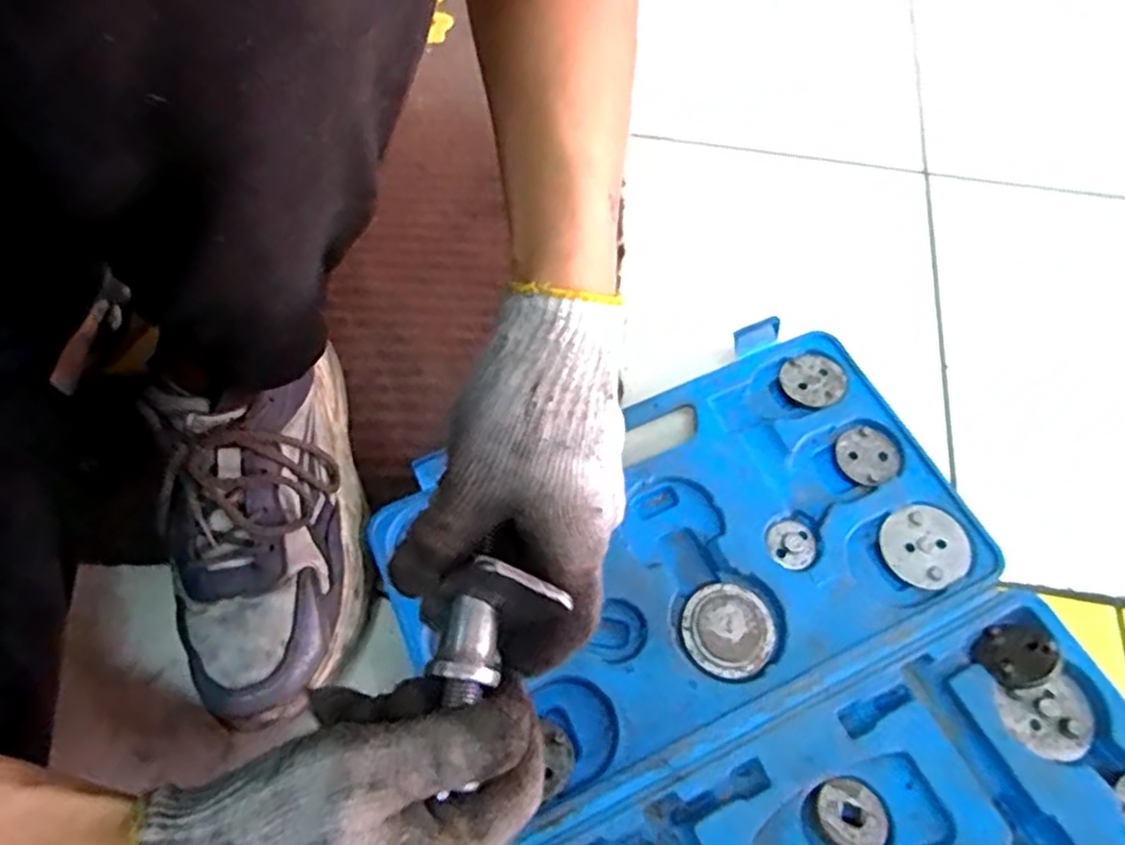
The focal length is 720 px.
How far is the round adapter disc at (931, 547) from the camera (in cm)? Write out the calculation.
Edge pixels: (878, 548), (972, 548)
Real size ≈ 5.8 cm
Apparent size = 972 - 878 = 94 px
Depth = focal length × real size / apparent size = 720 × 5.8 / 94 = 44.4 cm
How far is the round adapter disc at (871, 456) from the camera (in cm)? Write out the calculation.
Edge pixels: (833, 457), (901, 457)
Real size ≈ 4.5 cm
Apparent size = 901 - 833 = 68 px
Depth = focal length × real size / apparent size = 720 × 4.5 / 68 = 47.6 cm
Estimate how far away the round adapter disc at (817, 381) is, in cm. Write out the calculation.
Edge pixels: (778, 380), (847, 380)
Real size ≈ 4.8 cm
Apparent size = 847 - 778 = 69 px
Depth = focal length × real size / apparent size = 720 × 4.8 / 69 = 50.1 cm
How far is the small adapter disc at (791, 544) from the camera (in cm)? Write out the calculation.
Edge pixels: (792, 518), (792, 571)
Real size ≈ 3.3 cm
Apparent size = 571 - 518 = 53 px
Depth = focal length × real size / apparent size = 720 × 3.3 / 53 = 44.8 cm
